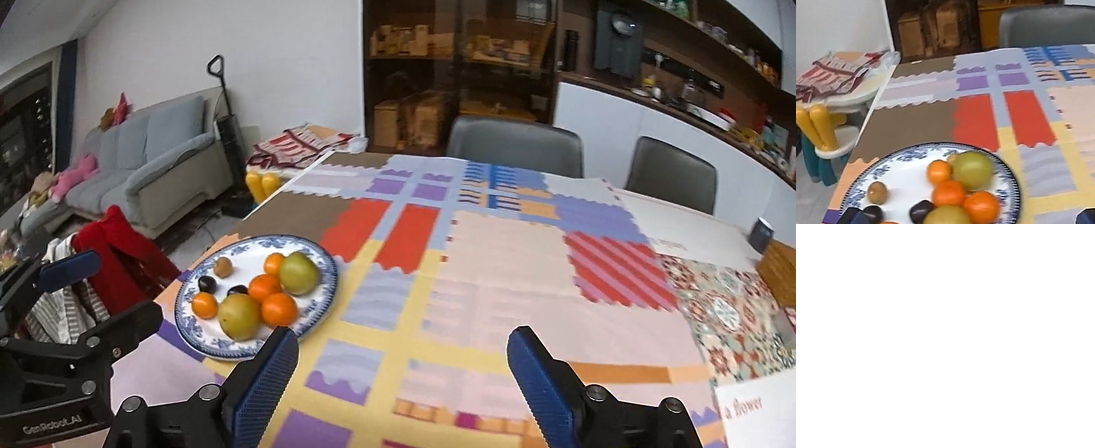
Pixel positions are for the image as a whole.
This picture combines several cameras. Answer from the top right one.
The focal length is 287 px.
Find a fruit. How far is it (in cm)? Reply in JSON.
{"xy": [949, 194], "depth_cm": 30.5}
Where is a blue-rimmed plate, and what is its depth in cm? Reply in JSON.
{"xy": [1008, 185], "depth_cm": 33.5}
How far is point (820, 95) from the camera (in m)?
1.22
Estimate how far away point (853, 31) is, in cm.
158.1
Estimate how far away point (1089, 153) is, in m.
0.38
